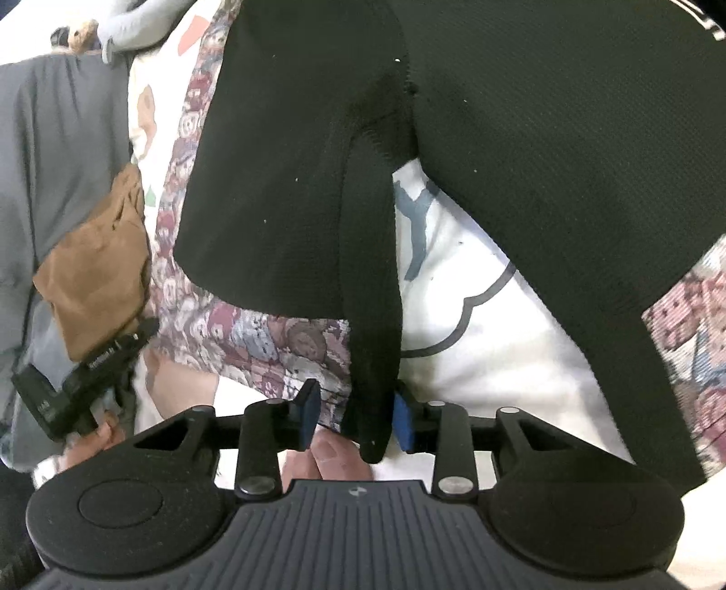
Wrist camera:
Give me the range from the camera to the black garment at x=521, y=135. Reply in plain English. -> In this image, the depth of the black garment at x=521, y=135 is roughly 11.2 cm.
The point at x=535, y=169 or the point at x=273, y=447, which one's closer? Reply in plain English. -> In this photo, of the point at x=273, y=447 and the point at x=535, y=169, the one closer to the camera is the point at x=273, y=447.
Estimate depth: the point at x=585, y=106. Reply in plain English. -> The range from the camera to the point at x=585, y=106 is 9.4 cm.
What's the camera depth reading for the point at x=324, y=134? Reply in plain English. -> The point at x=324, y=134 sits 17.6 cm from the camera.
The point at x=273, y=447 to the black garment at x=521, y=135, how far? Reply in plain English. -> The real-world distance between the point at x=273, y=447 and the black garment at x=521, y=135 is approximately 13.9 cm.
